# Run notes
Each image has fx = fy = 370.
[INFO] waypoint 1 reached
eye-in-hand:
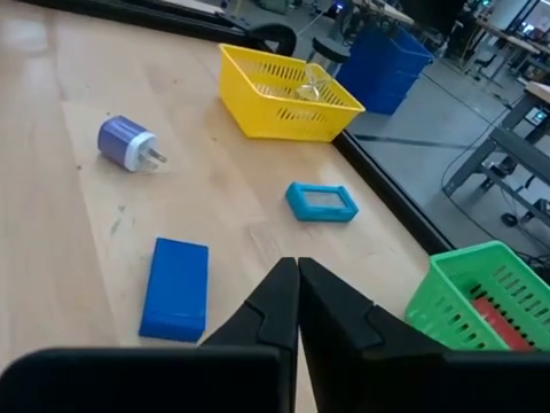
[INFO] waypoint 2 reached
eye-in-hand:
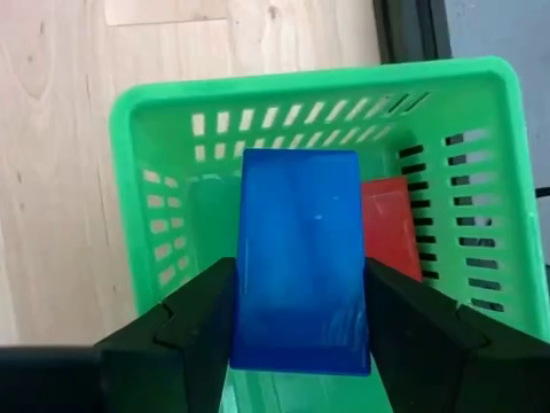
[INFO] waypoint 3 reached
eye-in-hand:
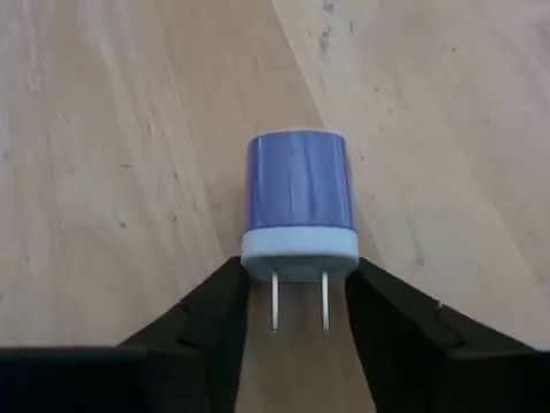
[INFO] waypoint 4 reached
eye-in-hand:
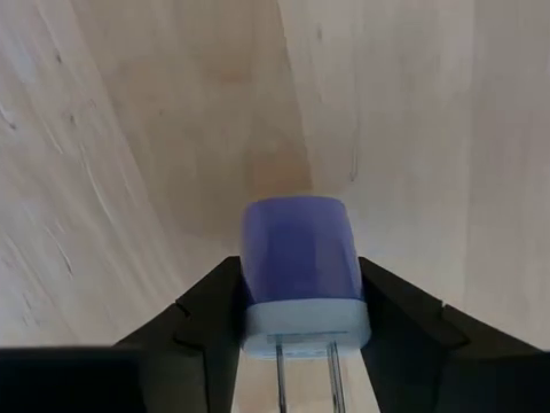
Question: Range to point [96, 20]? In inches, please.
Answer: ~3.5 inches.

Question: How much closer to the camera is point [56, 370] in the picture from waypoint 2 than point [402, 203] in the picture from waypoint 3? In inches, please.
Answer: 3.3 inches.

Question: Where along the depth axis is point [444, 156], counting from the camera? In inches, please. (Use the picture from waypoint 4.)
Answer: ~4.7 inches.

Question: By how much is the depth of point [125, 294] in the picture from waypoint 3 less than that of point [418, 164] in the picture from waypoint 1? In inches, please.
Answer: 100.1 inches.

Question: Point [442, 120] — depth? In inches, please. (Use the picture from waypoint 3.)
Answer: ~5.2 inches.

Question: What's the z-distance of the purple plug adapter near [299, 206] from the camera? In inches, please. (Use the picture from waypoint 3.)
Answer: ~3.4 inches.

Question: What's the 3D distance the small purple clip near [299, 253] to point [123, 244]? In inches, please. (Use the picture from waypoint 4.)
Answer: ~2.7 inches.

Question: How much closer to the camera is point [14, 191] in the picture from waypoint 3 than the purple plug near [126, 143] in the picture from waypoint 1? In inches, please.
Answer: 6.7 inches.

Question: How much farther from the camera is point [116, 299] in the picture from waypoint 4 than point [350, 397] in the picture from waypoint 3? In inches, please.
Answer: 1.4 inches.

